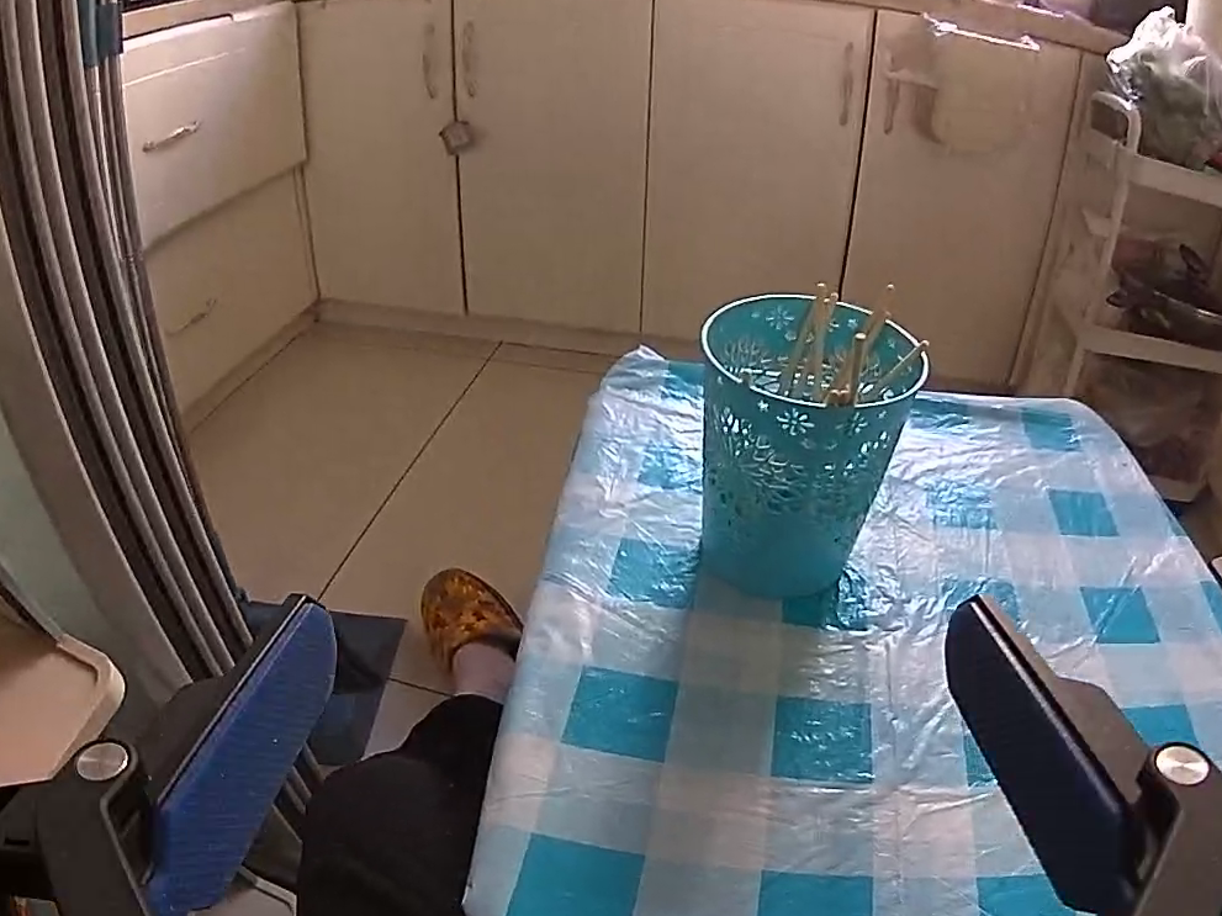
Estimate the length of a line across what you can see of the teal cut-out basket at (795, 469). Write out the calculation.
Actual span ≈ 11.0 cm
Opposite edges: (705, 446), (896, 447)
Span in the image = √((896 − 705)² + (447 − 446)²) = 191 px
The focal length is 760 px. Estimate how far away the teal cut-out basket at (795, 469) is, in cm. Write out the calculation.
Depth = focal length × actual span ÷ span in the image = 760 × 11.0 ÷ 191 = 43.8 cm
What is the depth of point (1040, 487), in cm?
56.6
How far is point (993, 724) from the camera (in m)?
0.092
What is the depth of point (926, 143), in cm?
118.3
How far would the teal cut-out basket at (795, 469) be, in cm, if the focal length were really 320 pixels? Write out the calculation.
Depth = focal length × actual span ÷ span in the image = 320 × 11.0 ÷ 191 = 18.4 cm
